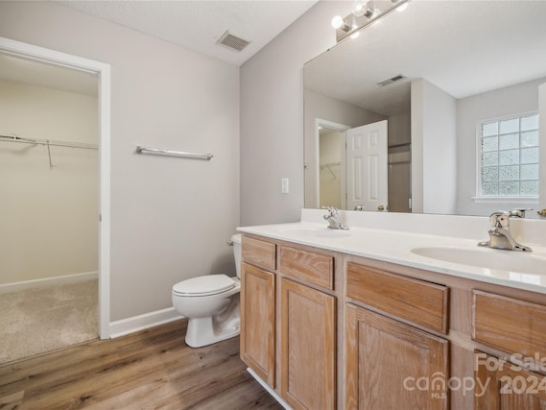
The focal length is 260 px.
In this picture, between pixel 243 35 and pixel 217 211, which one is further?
pixel 217 211

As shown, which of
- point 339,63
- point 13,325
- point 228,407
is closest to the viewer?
point 228,407

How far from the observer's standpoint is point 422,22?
1.31 meters

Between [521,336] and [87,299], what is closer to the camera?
[521,336]

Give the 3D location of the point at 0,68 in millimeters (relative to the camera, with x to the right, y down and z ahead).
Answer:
(-2740, -1369, 2515)

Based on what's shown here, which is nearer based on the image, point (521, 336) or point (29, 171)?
point (521, 336)

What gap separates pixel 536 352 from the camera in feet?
1.87

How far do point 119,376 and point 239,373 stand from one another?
713 mm

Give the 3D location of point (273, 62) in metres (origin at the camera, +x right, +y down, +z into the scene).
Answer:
(0.00, -1.20, 2.19)

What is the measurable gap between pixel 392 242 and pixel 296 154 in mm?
1124

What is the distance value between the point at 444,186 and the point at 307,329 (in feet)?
3.00

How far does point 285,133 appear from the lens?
210 cm

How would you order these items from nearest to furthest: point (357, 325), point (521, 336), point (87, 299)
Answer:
point (521, 336)
point (357, 325)
point (87, 299)

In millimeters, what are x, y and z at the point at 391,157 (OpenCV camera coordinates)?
(662, -263, 1463)

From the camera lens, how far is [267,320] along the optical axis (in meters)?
1.33

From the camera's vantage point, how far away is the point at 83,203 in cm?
321

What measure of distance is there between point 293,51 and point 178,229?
1.75m

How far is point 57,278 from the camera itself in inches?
119

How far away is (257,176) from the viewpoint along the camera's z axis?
2411 mm

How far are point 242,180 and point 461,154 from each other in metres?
1.84

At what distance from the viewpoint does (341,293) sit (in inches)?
39.3

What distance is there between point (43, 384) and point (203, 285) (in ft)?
3.33

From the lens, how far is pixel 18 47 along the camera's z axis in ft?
5.33
